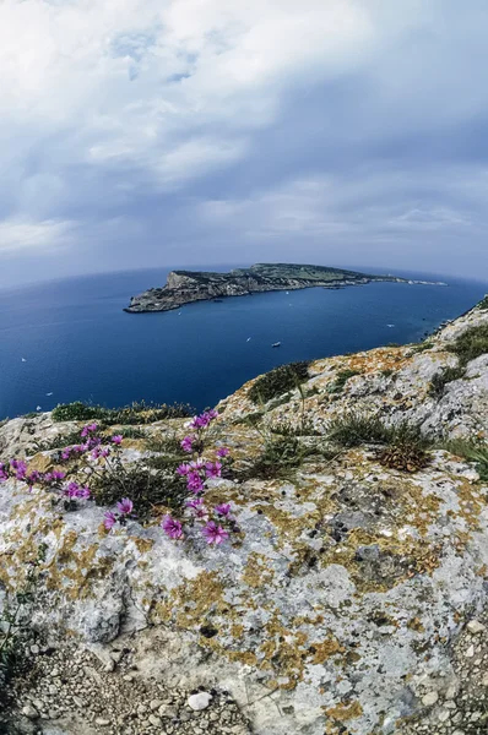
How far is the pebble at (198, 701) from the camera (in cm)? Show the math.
Edges: (186, 701), (211, 701)
Real size ~ 28.0 cm
Size in the image = 211 - 186 = 25 px
Focal length ~ 390 px
Distance = focal length * real size / size in the image = 390 * 28.0 / 25 = 436.8 cm
